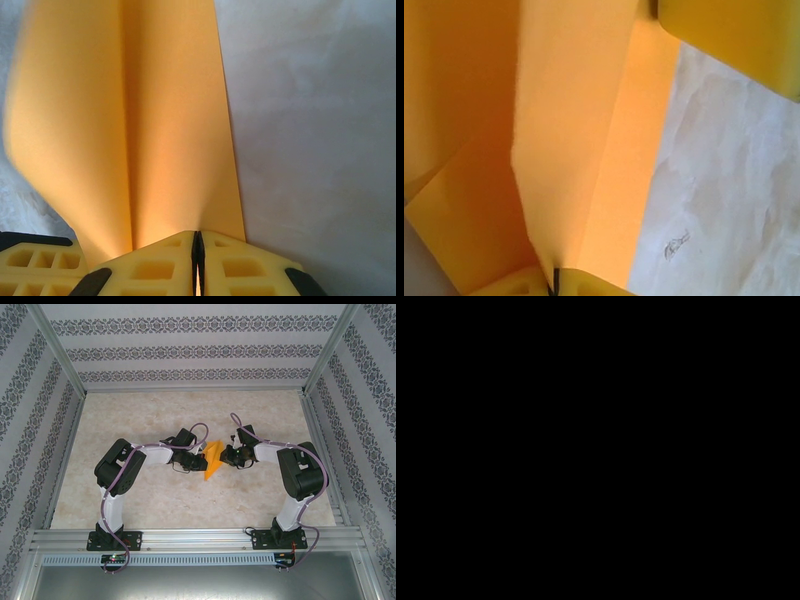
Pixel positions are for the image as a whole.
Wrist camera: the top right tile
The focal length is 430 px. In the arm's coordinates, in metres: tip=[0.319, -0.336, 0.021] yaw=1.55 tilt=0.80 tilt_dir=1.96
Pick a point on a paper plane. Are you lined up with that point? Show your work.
Paper plane: at (568, 68)
Spot straight below the gripper: (538, 283)
Offset right in the image: about 0.006 m
Offset up in the image: about 0.048 m
Image right, in the arm's axes = (cos(yaw), sin(yaw)) = (cos(1.55), sin(1.55)) = (0.021, 1.000)
Image up, in the arm's axes = (-sin(yaw), cos(yaw)) = (-1.000, 0.021)
Move = offset right * image right + offset up * image up = 0.006 * (0.021, 1.000) + 0.048 * (-1.000, 0.021) = (-0.048, 0.007) m
Target = tip + move = (0.319, -0.336) + (-0.048, 0.007) = (0.271, -0.329) m
Length of the move = sqrt((-0.048)^2 + 0.007^2) = 0.049 m
Lined up (within 0.02 m)? 0.049 >= 0.02, so no
